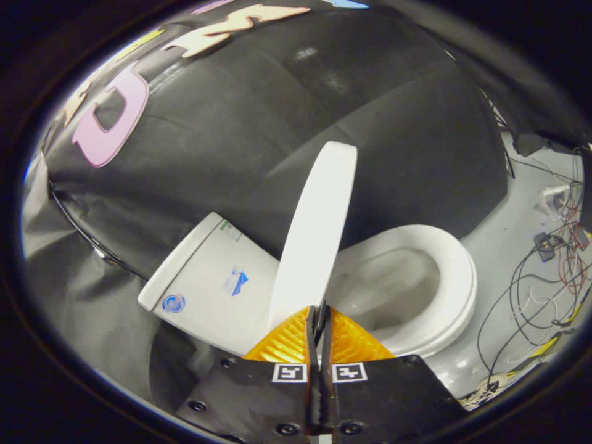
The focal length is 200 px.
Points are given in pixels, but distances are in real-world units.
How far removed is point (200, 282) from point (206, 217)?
18.9 centimetres

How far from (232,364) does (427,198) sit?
0.502 m

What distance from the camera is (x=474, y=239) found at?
50.9 centimetres

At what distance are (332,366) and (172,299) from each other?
0.391 meters

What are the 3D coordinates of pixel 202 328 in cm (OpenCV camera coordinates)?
(-20.3, 24.4, 32.9)

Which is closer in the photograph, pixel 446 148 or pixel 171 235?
pixel 446 148

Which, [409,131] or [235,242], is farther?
[235,242]

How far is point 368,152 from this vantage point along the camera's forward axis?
345 millimetres

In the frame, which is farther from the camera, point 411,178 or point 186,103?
point 411,178

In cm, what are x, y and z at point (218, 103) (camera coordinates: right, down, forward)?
(-14.3, -23.4, 27.3)

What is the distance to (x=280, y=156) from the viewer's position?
348 millimetres

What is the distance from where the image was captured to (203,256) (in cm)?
43.1

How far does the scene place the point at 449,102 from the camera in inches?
10.48

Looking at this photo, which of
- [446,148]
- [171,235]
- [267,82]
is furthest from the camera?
[171,235]

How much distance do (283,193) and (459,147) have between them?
43.2cm

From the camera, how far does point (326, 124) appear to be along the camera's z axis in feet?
1.032

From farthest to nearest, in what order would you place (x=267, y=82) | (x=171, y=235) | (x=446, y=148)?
(x=171, y=235)
(x=446, y=148)
(x=267, y=82)

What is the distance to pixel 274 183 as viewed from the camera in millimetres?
387

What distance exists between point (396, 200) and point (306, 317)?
0.386m

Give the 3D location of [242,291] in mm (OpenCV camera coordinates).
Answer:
(-134, 187, 447)

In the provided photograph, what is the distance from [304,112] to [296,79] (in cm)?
7.7

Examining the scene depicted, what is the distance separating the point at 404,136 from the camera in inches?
12.74

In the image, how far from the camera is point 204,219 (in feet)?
1.599
